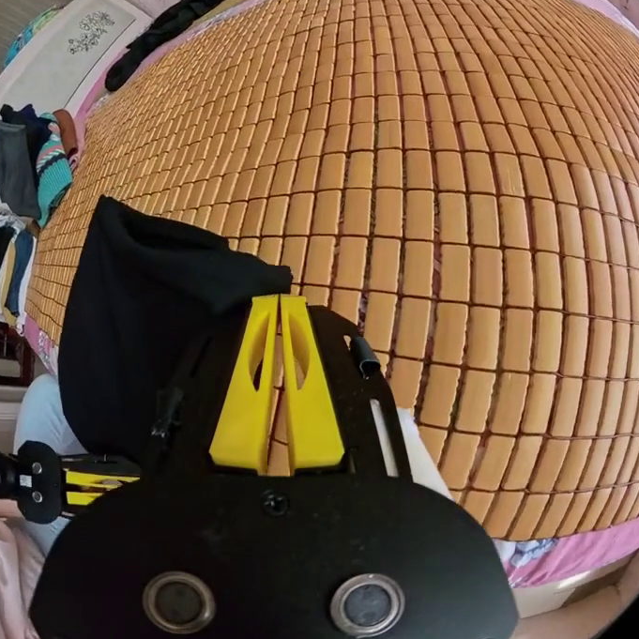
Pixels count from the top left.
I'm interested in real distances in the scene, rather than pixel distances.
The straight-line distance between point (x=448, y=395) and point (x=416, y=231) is 12.2 centimeters.
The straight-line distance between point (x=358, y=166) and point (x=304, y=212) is 6.6 centimeters.
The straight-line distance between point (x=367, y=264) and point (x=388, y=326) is 5.1 centimeters.
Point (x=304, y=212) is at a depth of 22.3 centimeters.
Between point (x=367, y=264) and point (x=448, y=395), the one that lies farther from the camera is point (x=367, y=264).
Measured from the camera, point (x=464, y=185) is 18.0 centimeters away.
